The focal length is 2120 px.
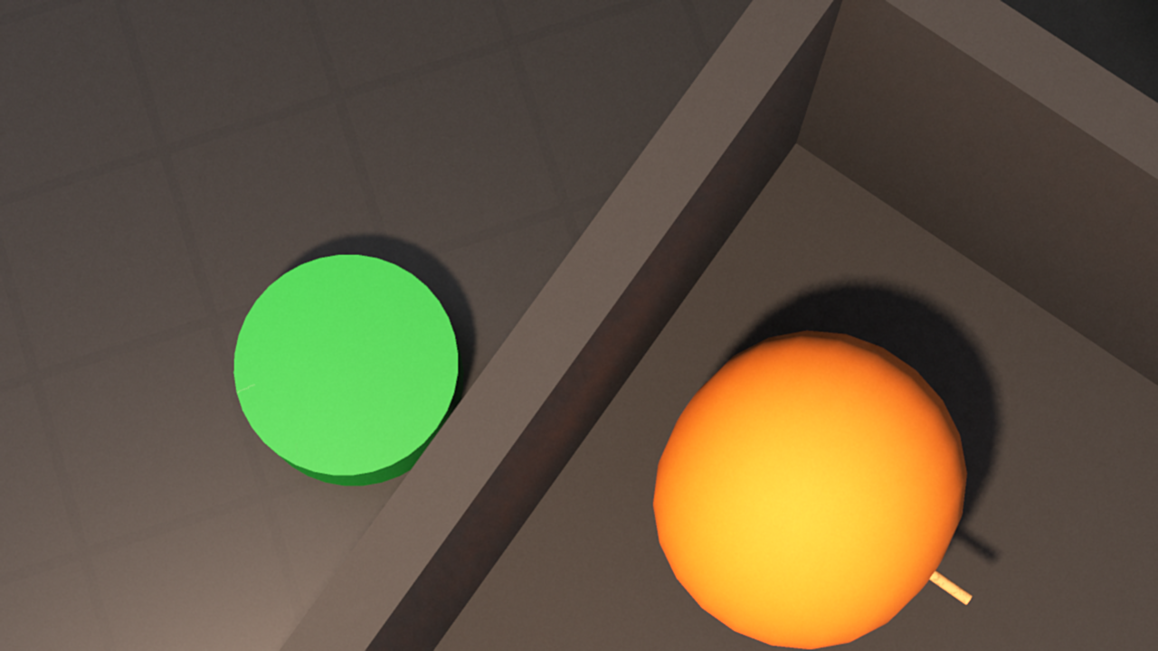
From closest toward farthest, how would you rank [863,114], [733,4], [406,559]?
[406,559]
[863,114]
[733,4]

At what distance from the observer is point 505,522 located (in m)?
0.472

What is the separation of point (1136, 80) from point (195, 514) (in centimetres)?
25.9

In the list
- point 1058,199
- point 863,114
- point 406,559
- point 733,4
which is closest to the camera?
point 406,559

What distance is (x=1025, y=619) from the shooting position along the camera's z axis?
1.666ft

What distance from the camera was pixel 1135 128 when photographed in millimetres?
410

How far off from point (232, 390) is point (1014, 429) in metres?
0.192

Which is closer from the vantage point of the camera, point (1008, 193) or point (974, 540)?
point (1008, 193)

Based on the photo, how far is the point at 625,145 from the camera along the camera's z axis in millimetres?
535

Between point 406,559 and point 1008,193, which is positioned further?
point 1008,193

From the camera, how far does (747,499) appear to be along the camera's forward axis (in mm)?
447

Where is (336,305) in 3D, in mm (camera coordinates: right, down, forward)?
(-58, -5, 506)

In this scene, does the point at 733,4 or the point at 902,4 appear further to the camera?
the point at 733,4

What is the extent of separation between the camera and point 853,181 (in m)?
0.529

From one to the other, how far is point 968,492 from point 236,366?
0.586ft

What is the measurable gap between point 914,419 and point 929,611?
0.074m

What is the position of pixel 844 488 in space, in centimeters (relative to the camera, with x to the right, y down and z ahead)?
(5.5, 3.4, 44.3)

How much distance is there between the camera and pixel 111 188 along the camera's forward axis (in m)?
0.534

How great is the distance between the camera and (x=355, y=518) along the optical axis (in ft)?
1.697

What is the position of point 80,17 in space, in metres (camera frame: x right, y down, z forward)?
(-0.128, -0.079, 0.543)

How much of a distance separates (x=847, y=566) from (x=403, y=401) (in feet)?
0.383

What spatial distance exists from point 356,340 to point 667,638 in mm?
103

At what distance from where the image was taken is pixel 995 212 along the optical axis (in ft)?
1.585
